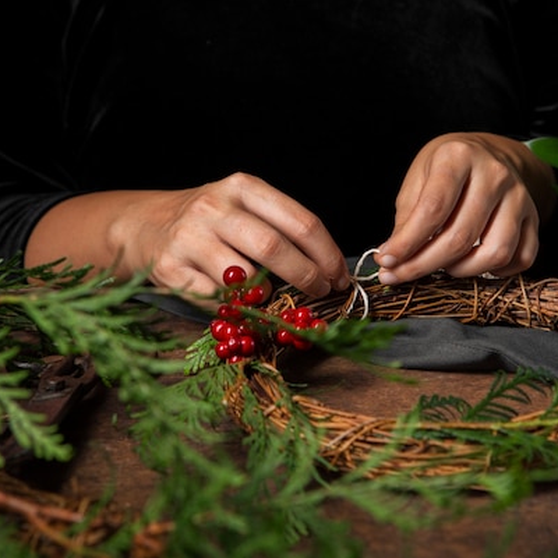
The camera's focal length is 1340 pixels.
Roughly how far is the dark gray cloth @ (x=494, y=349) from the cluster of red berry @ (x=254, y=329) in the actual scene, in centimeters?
Around 14.5 centimeters, point to point.
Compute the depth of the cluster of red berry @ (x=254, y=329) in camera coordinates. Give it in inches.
Somewhere near 29.8 inches.
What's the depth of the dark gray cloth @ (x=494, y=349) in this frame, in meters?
Roughly 0.793 meters from the viewpoint.
